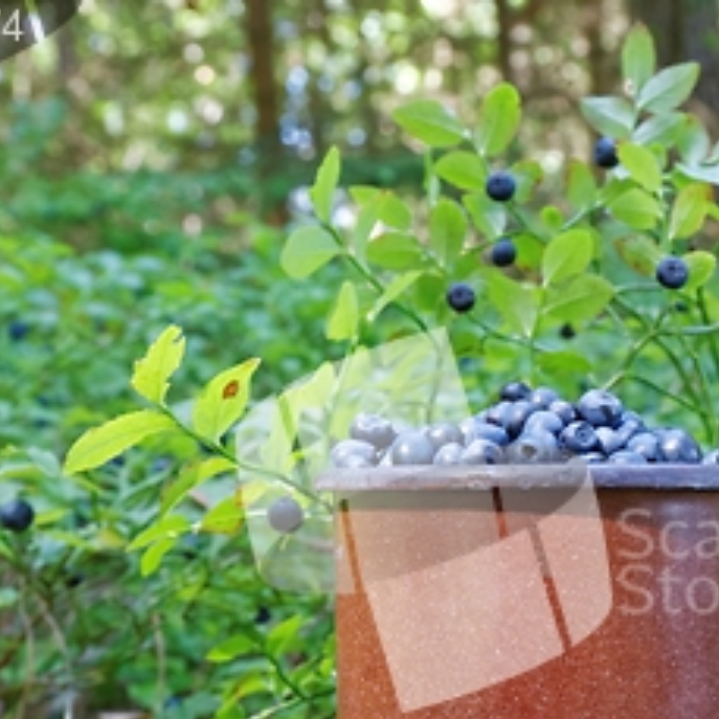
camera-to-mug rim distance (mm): 310
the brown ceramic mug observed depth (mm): 319
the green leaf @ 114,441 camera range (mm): 334
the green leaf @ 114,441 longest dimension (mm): 21
